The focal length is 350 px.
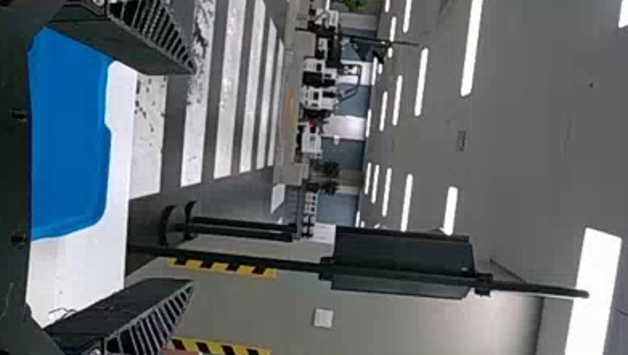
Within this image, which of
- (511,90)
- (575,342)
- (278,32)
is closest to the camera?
(575,342)

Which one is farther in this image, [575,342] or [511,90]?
[511,90]

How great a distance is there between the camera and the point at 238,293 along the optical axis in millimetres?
2499

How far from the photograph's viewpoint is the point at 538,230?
2.521 metres

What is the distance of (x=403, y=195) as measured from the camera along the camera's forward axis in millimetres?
6928

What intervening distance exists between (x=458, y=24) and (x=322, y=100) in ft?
17.208

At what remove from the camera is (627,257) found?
1734mm

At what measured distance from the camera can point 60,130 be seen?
41.8 cm

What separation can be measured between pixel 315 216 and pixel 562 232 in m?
10.311

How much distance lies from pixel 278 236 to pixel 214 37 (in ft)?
5.811

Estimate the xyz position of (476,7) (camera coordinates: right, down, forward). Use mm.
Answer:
(2022, -2125, 4242)

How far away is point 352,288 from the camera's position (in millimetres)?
1822

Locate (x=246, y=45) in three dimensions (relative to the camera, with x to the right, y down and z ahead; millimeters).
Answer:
(-762, -1496, 3952)

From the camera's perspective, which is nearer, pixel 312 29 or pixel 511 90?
pixel 511 90

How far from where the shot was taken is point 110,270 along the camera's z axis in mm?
595

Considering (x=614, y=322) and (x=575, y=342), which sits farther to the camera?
(x=575, y=342)

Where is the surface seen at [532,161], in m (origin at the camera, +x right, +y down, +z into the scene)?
(1.751, -0.128, 2.722)

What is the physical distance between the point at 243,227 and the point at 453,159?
3043mm

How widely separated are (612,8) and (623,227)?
1.338 meters

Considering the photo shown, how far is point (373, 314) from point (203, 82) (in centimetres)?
221.3

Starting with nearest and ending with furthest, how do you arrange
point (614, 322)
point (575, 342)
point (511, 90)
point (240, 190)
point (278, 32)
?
point (614, 322) < point (575, 342) < point (511, 90) < point (240, 190) < point (278, 32)

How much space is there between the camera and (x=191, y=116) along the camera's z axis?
2.691 meters

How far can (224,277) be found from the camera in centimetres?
249.8
